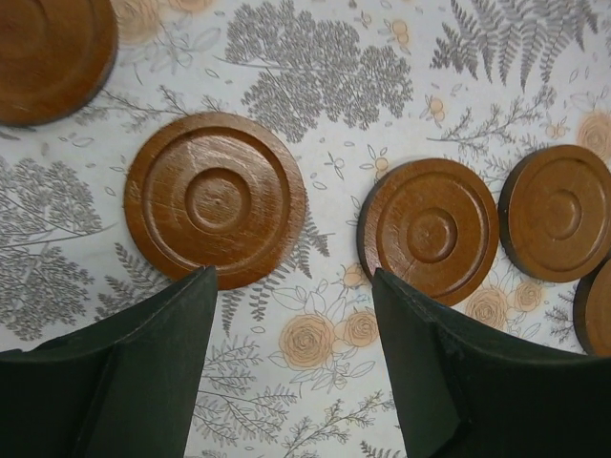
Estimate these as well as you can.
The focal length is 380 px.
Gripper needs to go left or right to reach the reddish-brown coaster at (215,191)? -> Left for the reddish-brown coaster at (215,191).
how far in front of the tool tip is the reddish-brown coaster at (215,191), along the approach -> 3.5 inches from the fingertips.
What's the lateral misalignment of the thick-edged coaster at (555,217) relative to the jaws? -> About 8.1 inches right.
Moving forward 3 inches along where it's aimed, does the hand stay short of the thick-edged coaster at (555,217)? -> Yes.
